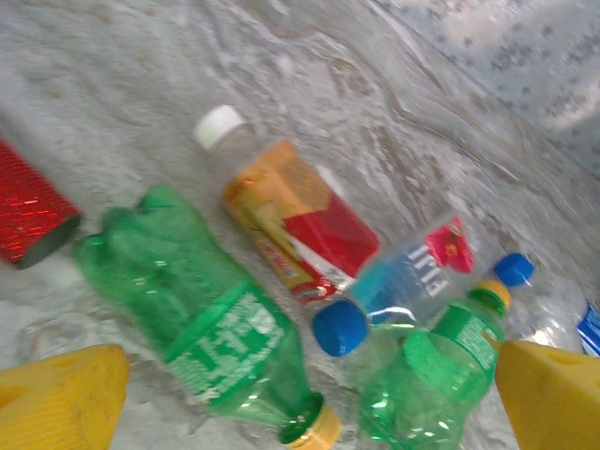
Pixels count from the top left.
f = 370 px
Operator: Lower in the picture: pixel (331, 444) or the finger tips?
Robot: Pixel (331, 444) is lower in the picture.
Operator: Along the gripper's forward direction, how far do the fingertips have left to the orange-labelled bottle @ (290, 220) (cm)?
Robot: About 12.0 cm.
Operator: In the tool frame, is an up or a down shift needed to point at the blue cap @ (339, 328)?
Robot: It's down in the gripper's frame.
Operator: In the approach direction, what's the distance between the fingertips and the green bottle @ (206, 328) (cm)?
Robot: Approximately 5.9 cm.
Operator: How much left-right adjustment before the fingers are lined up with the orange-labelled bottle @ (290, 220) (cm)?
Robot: Estimate: 1.1 cm to the left.
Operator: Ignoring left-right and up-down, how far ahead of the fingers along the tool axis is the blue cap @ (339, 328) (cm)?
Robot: 9.9 cm in the pointing direction.
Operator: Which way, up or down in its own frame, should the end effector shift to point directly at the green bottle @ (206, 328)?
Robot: Move down.
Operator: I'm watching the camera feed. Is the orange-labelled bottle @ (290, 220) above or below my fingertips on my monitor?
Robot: In the 2D image, the orange-labelled bottle @ (290, 220) is above the fingertips.
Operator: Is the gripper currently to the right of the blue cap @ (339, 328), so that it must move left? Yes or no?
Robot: No.
